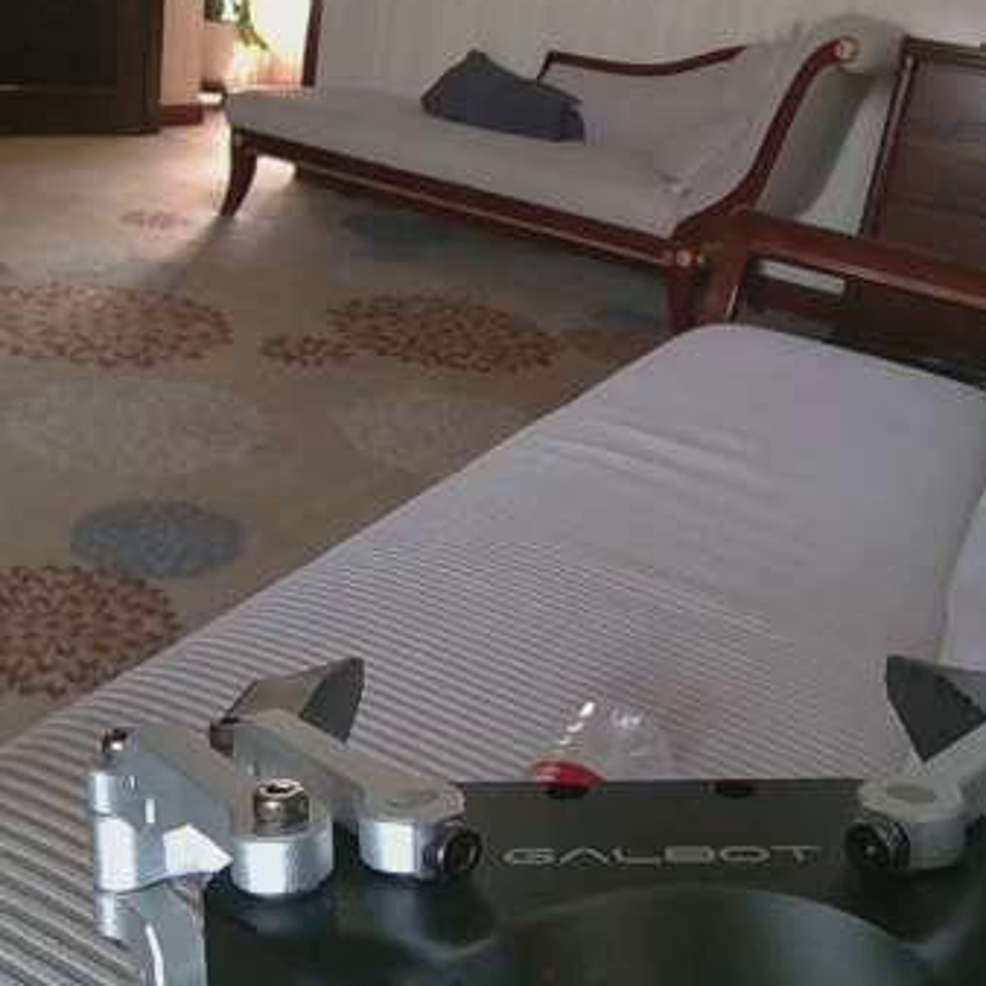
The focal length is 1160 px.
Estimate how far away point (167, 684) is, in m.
0.66
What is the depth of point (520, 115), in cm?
348.7
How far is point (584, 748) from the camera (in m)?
0.55
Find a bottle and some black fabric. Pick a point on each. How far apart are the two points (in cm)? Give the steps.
Bottle: pixel (608, 739), depth: about 56.4 cm
Black fabric: pixel (479, 94), depth: about 350.2 cm
Offset in the image plane: about 118.2 cm
Depth offset = 350.2 - 56.4 = 293.8 cm
Distance = sqrt(offset in the image plane^2 + depth offset^2) = sqrt(118.2^2 + 293.8^2) = 316.7 cm
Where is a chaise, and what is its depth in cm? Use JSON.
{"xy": [719, 132], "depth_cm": 303.0}
